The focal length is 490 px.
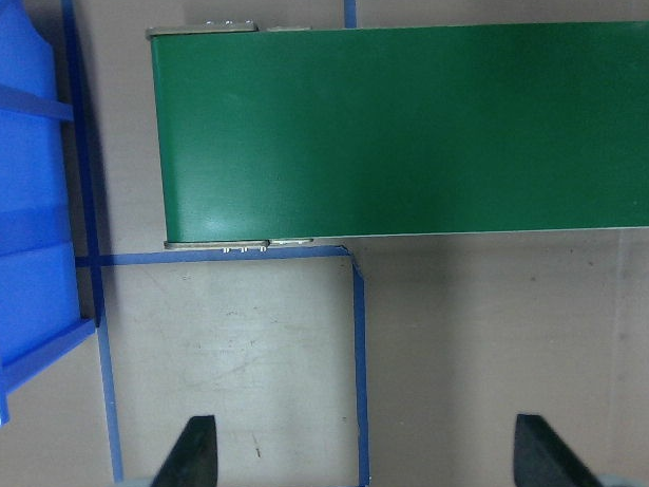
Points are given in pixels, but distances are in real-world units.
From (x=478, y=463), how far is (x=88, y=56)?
0.52 metres

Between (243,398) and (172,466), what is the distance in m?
0.36

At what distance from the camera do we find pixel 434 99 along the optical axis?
1.179 ft

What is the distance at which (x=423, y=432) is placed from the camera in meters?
0.47

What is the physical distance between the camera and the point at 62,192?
42.7 cm

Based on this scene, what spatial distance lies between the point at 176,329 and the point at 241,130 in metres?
0.20

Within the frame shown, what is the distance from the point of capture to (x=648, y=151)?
0.36 meters

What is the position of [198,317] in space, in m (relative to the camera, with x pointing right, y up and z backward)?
(-0.116, -0.069, -0.455)

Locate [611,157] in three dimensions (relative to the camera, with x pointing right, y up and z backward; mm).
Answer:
(215, 64, -363)

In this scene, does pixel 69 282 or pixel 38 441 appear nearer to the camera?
pixel 69 282

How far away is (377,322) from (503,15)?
288 millimetres

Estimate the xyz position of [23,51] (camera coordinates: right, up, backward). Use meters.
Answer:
(-0.227, 0.145, -0.372)

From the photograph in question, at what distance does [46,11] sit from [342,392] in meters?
0.42

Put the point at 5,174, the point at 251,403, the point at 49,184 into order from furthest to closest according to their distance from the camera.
the point at 251,403 → the point at 49,184 → the point at 5,174

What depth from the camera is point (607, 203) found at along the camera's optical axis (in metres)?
0.37

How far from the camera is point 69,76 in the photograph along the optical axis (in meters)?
0.43

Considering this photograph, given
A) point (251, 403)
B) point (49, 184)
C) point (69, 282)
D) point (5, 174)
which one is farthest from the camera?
point (251, 403)

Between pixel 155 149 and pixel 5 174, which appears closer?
pixel 5 174

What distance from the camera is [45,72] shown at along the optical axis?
0.41 meters

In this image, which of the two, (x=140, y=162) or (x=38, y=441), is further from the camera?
(x=38, y=441)

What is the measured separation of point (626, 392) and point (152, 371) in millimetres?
450

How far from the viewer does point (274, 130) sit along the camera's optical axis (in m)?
0.36

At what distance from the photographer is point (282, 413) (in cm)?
46.7
